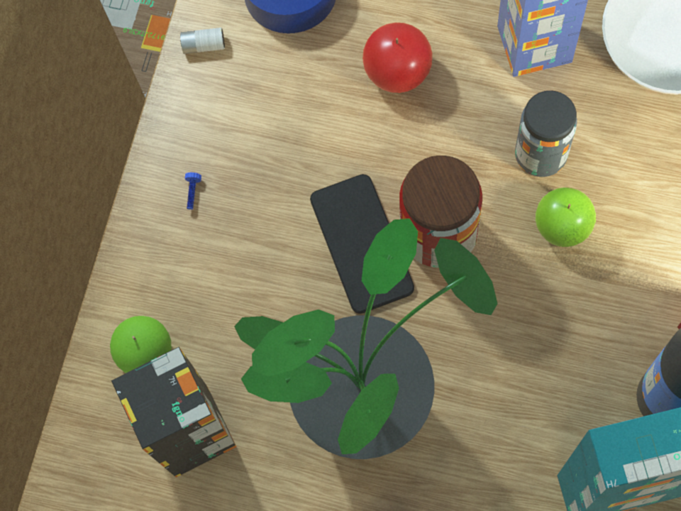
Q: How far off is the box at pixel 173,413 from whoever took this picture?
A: 1.29 meters
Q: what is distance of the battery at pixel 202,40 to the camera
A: 1.59 meters
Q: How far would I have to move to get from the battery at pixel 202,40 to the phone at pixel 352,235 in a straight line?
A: 0.30 meters
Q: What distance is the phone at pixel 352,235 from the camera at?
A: 1.52 meters
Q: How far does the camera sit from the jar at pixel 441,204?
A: 1.39 meters
